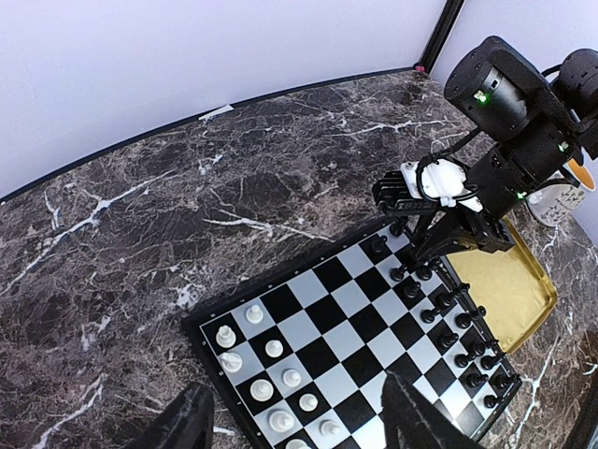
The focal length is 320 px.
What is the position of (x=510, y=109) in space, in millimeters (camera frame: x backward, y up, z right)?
(-192, 87, 166)

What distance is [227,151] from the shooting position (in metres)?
0.42

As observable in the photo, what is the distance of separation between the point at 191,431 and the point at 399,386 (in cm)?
5.6

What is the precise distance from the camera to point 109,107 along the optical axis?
1.224 ft

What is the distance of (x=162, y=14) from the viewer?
0.32 metres

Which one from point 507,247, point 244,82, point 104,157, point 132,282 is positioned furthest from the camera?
point 244,82

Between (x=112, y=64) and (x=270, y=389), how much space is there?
0.41 metres

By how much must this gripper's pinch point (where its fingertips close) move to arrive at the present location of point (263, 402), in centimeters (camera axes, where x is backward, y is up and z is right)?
(-15.7, -9.9, -2.7)

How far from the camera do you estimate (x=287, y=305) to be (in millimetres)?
305

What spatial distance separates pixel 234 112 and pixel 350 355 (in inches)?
15.01

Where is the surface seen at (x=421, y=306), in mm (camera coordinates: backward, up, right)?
(-326, -88, 144)

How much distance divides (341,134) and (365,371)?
34.9 centimetres

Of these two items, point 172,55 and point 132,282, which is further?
point 172,55

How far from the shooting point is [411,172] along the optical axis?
25.2 centimetres

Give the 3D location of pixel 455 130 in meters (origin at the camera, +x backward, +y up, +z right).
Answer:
(-0.563, 0.189, 0.327)

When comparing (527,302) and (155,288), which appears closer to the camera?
(155,288)

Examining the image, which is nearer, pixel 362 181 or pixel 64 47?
pixel 64 47

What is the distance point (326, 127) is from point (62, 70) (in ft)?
1.28

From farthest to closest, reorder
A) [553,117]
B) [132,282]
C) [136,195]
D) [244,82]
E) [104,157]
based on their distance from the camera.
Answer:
[244,82] → [104,157] → [136,195] → [132,282] → [553,117]

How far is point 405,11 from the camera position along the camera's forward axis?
55.1 cm

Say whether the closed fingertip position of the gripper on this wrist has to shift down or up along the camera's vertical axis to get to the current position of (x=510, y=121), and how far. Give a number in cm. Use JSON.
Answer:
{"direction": "up", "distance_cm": 13.4}

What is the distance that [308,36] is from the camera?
486 millimetres

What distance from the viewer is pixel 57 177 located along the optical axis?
0.35 meters

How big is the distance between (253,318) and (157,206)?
181mm

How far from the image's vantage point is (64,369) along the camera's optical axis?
0.24m

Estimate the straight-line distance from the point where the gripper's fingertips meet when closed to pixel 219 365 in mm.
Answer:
195

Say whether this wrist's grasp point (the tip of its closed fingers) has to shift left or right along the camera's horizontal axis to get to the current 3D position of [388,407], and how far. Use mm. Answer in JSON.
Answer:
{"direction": "right", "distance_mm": 24}
